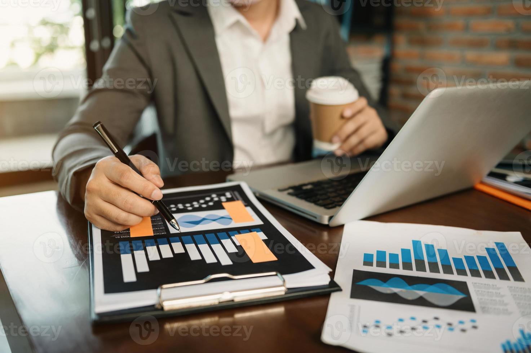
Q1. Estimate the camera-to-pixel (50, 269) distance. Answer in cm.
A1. 66.5

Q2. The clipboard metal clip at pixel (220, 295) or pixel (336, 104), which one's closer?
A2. clipboard metal clip at pixel (220, 295)

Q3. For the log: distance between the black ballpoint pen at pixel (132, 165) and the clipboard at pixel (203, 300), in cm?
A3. 22.0

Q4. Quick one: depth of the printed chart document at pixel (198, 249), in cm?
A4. 67.5

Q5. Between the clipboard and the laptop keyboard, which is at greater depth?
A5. laptop keyboard

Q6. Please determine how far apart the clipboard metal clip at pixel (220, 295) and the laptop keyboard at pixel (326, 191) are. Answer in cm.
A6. 29.2

